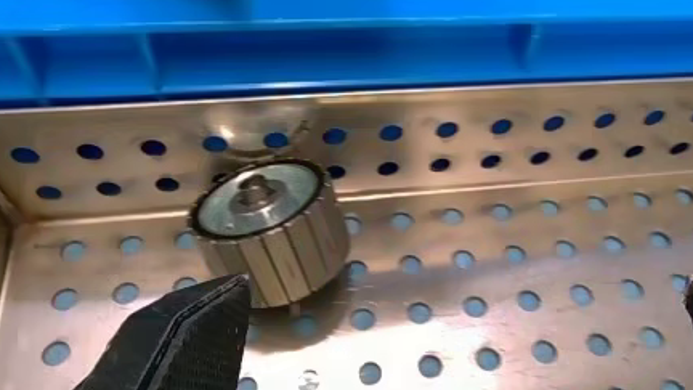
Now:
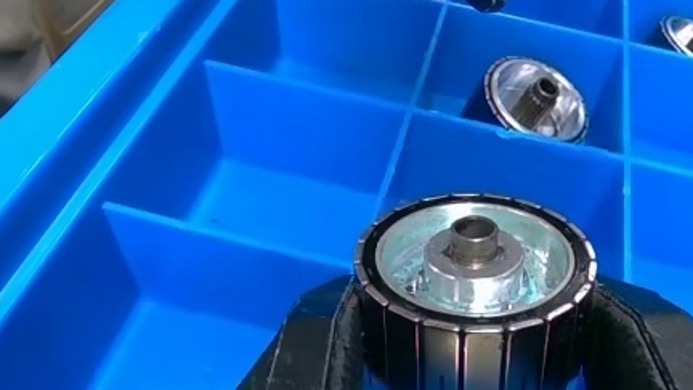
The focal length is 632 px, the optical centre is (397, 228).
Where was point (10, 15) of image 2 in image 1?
out of view
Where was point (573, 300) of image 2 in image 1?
moved
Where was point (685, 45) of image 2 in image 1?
out of view
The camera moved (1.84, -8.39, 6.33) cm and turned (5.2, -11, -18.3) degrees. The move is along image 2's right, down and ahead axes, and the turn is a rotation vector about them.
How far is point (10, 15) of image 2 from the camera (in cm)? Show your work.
Match in image 1: out of view, so can't triangulate
Estimated depth: about 78.9 cm
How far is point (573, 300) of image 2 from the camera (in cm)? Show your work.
Match in image 1: it moved, so can't triangulate
Estimated depth: about 8.4 cm
